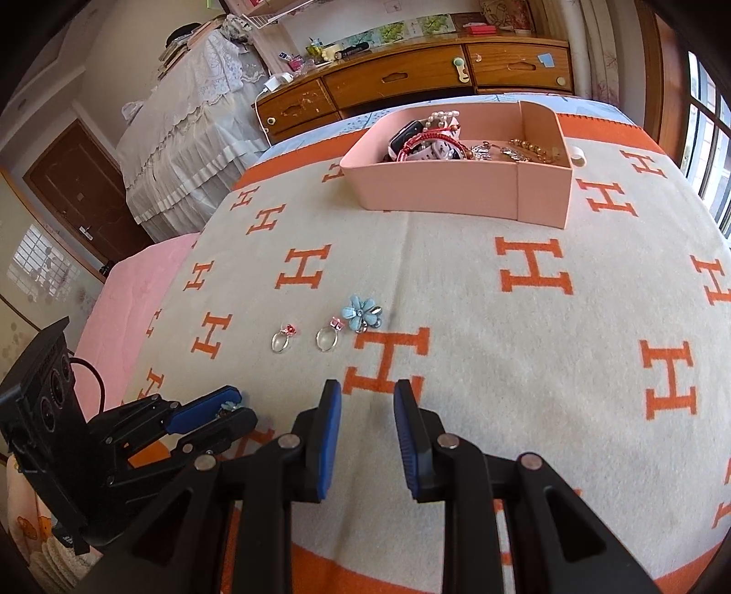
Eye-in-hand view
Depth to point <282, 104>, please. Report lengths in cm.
81.7
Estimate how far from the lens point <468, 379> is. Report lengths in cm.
13.2
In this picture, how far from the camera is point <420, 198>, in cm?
19.4
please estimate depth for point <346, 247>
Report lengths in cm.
21.6
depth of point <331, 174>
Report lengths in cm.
29.7
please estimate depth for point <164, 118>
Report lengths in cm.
92.4
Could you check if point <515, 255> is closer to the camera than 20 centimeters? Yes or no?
Yes.
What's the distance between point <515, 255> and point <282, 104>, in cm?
110.1
